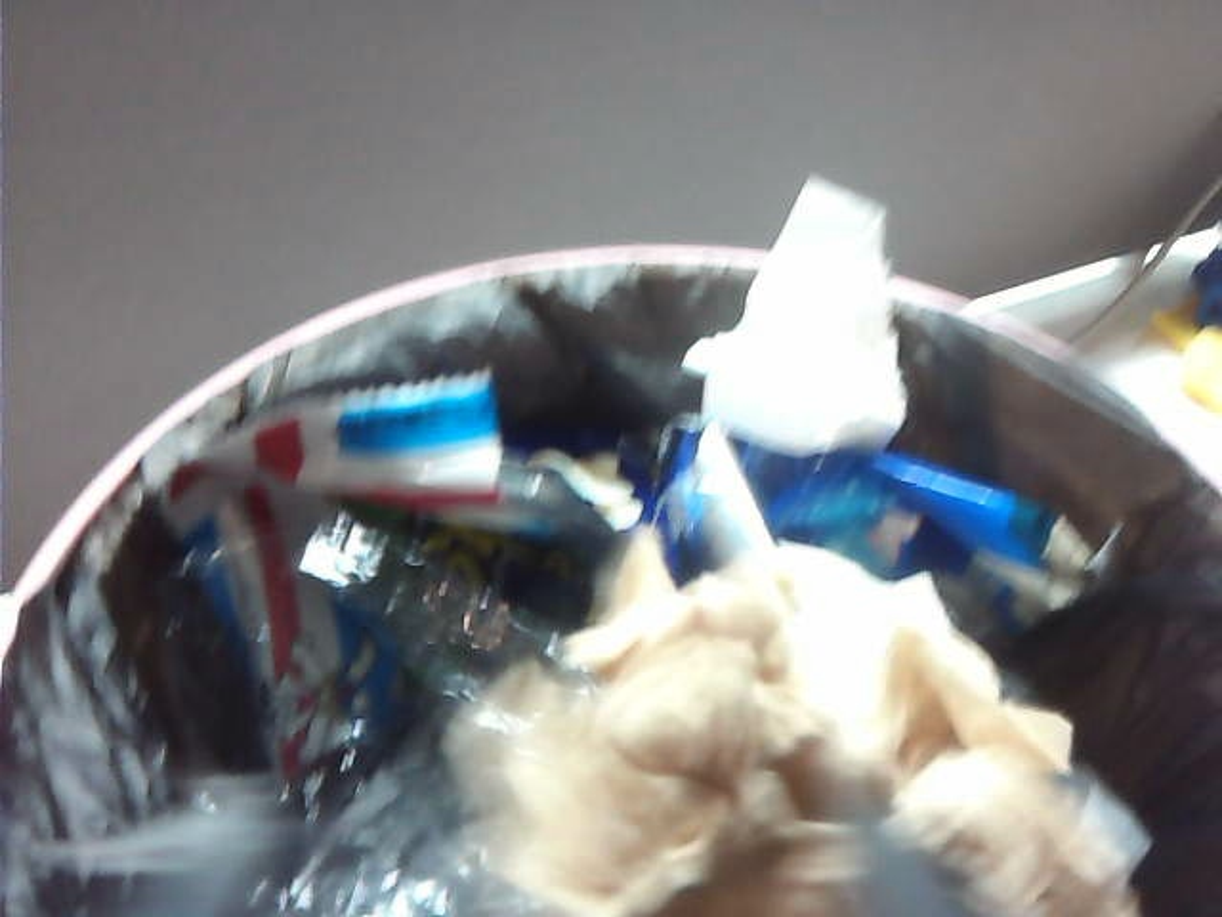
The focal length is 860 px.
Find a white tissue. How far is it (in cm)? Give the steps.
Location: (812, 335)
Endpoints: (752, 282), (904, 388)
Apparent span = √((904 - 752)² + (388 - 282)²) = 185 px
Physical span ≈ 5.0 cm
Depth = focal length · physical span / apparent span = 860 · 5.0 / 185 = 23.2 cm
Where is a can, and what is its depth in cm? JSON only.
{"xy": [382, 306], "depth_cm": 23.0}
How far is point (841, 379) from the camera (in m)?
0.209
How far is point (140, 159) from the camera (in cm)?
35.9
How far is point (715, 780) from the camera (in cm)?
13.3
